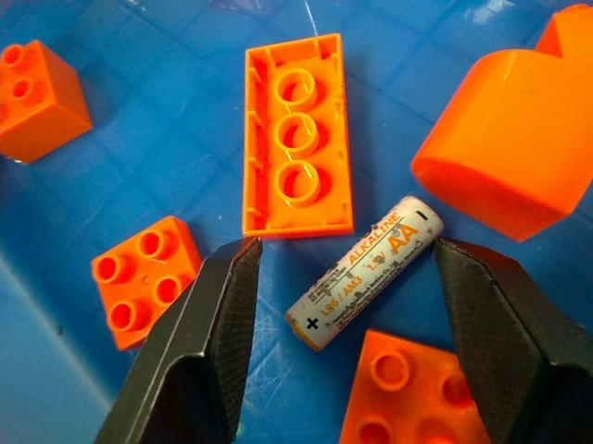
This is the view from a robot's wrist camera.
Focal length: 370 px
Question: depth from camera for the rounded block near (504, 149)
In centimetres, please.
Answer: 7.7cm

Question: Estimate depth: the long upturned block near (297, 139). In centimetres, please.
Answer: 11.5cm

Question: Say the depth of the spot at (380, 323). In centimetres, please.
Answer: 10.5cm

